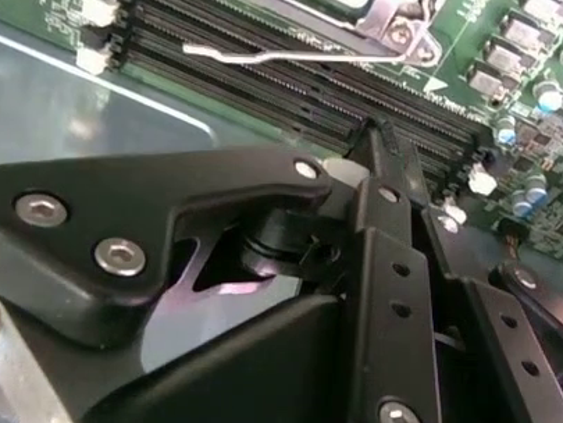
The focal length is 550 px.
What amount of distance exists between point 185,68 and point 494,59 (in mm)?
114

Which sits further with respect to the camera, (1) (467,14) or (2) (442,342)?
(1) (467,14)

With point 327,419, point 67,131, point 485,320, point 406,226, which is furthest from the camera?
point 67,131

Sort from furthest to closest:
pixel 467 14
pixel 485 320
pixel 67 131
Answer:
pixel 67 131 → pixel 467 14 → pixel 485 320

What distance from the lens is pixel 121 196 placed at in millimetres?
87

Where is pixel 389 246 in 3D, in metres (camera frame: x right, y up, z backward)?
(0.020, -0.006, -0.099)

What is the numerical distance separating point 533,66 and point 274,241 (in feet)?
0.414

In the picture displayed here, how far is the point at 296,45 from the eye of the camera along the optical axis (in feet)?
0.646

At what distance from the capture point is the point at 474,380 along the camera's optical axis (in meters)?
0.086

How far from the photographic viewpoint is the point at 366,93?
8.05 inches

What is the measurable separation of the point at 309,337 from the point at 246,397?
0.016m

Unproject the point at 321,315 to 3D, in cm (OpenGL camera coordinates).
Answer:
(0.6, -1.6, -8.7)

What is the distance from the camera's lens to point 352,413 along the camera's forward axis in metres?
0.064

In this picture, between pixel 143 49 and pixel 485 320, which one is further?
pixel 143 49

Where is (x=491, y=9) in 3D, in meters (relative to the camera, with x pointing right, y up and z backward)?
(0.069, 0.067, -0.172)

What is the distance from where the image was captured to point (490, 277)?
0.391 feet

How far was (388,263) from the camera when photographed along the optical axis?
94mm

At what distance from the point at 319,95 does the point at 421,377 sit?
0.152 meters

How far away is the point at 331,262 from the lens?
113mm

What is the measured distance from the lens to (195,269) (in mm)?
104

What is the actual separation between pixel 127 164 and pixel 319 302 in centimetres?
3.9

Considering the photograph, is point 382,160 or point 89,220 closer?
point 89,220

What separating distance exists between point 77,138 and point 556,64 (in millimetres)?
169
